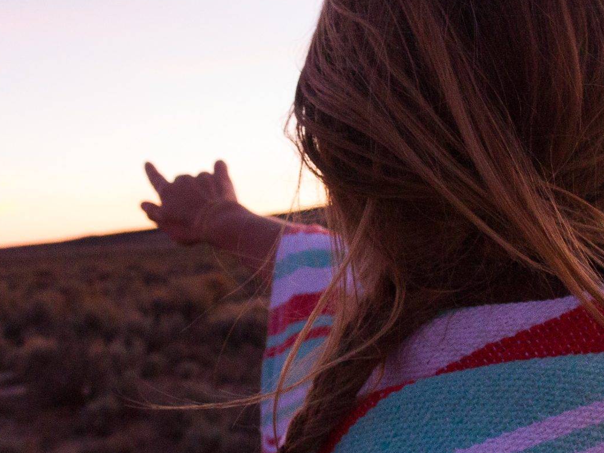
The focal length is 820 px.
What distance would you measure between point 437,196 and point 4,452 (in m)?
6.47

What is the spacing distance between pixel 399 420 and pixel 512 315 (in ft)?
0.62

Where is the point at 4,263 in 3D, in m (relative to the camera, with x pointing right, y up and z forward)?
(-17.64, -2.17, 48.25)

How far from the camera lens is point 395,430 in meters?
0.99

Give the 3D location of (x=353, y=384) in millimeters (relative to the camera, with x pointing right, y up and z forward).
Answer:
(66, -203, 1055)

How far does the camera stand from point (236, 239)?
200 centimetres

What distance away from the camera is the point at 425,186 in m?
1.02

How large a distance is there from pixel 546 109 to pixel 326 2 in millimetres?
341

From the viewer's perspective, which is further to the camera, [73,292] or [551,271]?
[73,292]

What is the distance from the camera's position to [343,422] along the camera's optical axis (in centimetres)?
107

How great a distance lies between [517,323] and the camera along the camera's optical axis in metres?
1.01

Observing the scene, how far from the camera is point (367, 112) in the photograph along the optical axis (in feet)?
3.29

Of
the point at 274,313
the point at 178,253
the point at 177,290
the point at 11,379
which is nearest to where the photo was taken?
the point at 274,313

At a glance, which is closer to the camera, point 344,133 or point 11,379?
point 344,133

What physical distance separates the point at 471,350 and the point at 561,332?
0.11m

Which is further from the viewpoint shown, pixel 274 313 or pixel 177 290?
pixel 177 290

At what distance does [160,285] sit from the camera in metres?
18.0

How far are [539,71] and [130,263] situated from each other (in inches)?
1163

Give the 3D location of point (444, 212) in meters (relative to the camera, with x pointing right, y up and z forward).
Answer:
(0.18, 0.02, 1.06)

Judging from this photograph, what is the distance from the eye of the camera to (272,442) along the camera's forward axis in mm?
1607

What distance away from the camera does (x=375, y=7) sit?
1.06 meters

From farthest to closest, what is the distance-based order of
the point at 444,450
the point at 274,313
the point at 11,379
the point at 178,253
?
the point at 178,253, the point at 11,379, the point at 274,313, the point at 444,450

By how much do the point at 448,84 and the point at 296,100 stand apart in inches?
9.5
